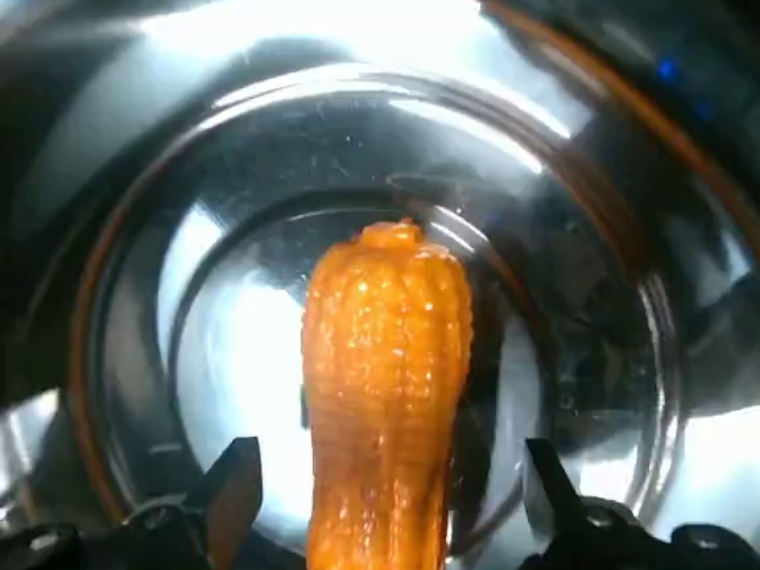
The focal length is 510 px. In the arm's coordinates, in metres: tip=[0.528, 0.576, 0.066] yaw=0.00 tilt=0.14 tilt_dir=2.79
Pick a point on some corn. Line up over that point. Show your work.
Corn: at (385, 362)
Spot straight below the gripper: (395, 449)
Offset right in the image: about 0.005 m
Offset up in the image: about 0.036 m
Image right, in the arm's axes = (cos(yaw), sin(yaw)) = (cos(0.00), sin(0.00)) = (1.000, 0.000)
Image up, in the arm's axes = (-sin(yaw), cos(yaw)) = (0.000, 1.000)
Move = offset right * image right + offset up * image up = 0.005 * (1.000, 0.000) + 0.036 * (0.000, 1.000) = (0.005, 0.036) m
Target = tip + move = (0.528, 0.576) + (0.005, 0.036) = (0.533, 0.612) m
Length of the move = sqrt(0.005^2 + 0.036^2) = 0.036 m
Lined up already (within 0.02 m)? 0.036 >= 0.02, so no
